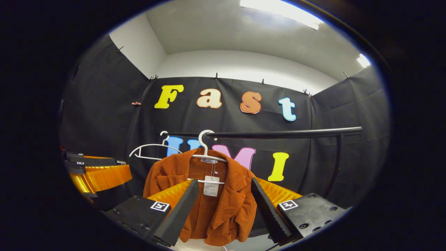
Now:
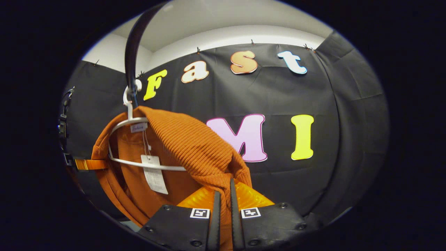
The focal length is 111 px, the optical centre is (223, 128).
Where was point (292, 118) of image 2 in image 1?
[273, 154]
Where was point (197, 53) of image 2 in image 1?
[215, 79]
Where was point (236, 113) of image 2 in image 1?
[236, 143]
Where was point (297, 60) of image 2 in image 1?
[292, 108]
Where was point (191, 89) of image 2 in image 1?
[203, 114]
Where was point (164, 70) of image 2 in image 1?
[181, 85]
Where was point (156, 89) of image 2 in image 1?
[170, 102]
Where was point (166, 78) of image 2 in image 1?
[182, 94]
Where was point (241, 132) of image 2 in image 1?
[237, 158]
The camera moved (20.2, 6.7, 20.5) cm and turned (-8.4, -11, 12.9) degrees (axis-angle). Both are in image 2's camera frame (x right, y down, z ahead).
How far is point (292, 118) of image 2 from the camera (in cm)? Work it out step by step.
In image 1: (273, 154)
Lens distortion: too large to triangulate
Depth by eye ≈ 53.8 cm
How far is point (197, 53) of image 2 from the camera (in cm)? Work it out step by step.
In image 1: (215, 79)
Lens distortion: too large to triangulate
Depth by eye ≈ 77.5 cm
